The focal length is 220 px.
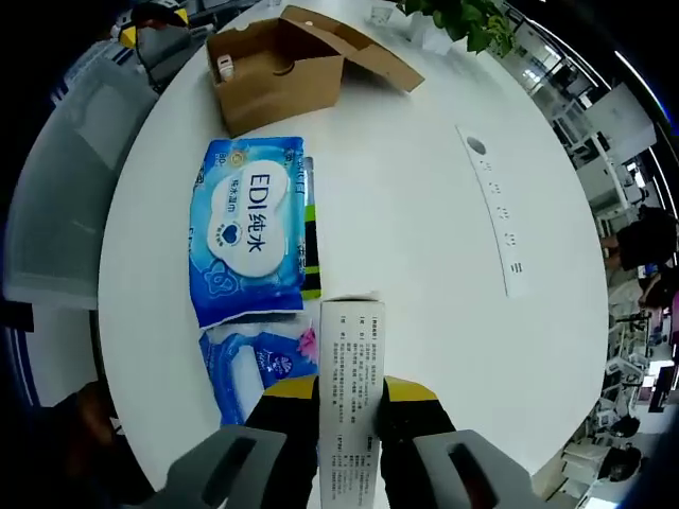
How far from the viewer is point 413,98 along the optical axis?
0.29m

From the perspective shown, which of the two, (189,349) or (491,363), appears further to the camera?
(491,363)

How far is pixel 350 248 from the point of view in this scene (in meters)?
0.22

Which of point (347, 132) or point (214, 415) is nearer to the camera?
point (214, 415)

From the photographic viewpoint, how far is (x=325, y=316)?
0.299ft

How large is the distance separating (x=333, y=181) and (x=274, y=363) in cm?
19.0

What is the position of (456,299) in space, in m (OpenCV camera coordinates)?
(0.121, 0.031, 0.233)

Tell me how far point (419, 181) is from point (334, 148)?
11.2 centimetres

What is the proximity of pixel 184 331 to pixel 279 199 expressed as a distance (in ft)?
0.54

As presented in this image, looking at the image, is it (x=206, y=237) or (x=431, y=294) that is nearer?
(x=206, y=237)

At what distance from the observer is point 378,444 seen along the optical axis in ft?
0.25

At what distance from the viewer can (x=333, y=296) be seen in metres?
0.21

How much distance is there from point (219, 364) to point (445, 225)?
267 mm

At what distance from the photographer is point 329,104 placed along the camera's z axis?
24.9 centimetres

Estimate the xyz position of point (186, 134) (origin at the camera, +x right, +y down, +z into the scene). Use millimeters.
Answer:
(-238, -202, 214)

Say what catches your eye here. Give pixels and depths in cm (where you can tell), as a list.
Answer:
- box (278, 80)
- carton (351, 366): 8.5 cm
- wipes pack (246, 242): 17.1 cm

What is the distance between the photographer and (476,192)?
269mm

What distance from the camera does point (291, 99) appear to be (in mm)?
212
